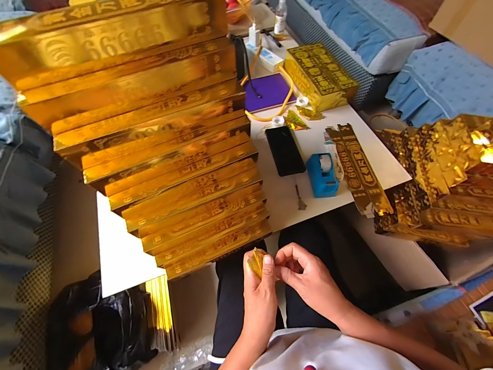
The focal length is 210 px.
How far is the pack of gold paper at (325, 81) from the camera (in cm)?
71.6
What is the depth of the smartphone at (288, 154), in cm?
60.8
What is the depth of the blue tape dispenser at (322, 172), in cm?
54.2
